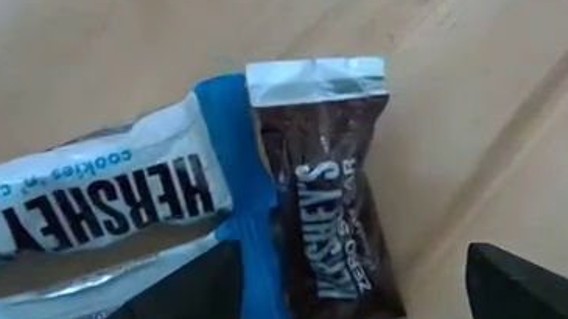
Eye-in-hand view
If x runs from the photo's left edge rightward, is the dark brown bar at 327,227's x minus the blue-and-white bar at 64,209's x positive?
yes
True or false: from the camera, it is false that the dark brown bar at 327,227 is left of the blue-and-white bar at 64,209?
true
